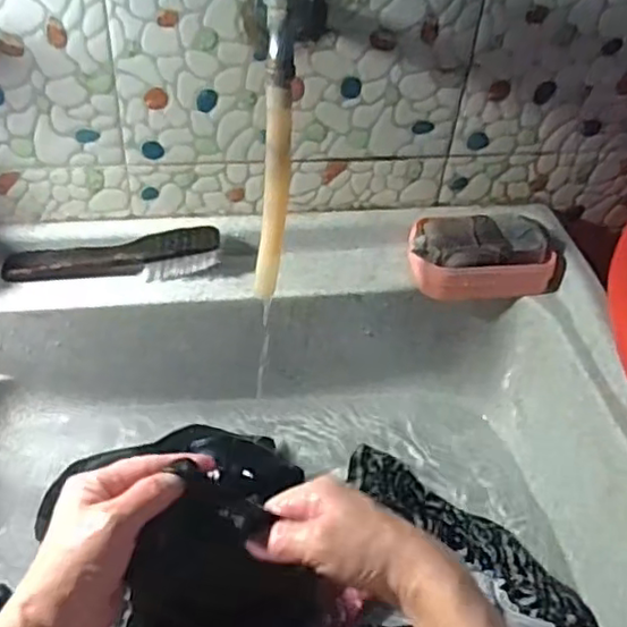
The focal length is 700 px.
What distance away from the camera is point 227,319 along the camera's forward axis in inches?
25.25

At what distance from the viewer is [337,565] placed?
40.8cm

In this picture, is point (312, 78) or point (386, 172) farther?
point (386, 172)

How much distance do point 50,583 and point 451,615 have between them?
22.1cm

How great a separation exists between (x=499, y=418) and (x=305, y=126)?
0.342 metres

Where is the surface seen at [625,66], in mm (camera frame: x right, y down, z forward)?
(267, -211, 640)

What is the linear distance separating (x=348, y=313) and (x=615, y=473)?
0.261 m

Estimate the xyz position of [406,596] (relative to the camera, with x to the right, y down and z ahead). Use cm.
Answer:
(5.4, 16.6, 40.3)

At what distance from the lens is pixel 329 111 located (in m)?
0.623

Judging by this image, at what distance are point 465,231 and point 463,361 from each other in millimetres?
143

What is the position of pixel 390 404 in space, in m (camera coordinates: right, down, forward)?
(0.080, 0.096, 0.740)

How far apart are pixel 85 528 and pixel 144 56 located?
0.372 m

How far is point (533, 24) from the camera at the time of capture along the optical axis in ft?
1.970

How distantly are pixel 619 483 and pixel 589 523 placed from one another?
6.1 centimetres

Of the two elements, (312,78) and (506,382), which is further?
(506,382)

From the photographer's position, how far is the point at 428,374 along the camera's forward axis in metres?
0.740

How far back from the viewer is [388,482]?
0.666 meters

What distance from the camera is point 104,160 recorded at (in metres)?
0.617

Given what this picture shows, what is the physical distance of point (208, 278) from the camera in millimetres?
650

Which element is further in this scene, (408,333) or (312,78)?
(408,333)

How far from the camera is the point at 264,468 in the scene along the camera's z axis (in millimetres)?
640
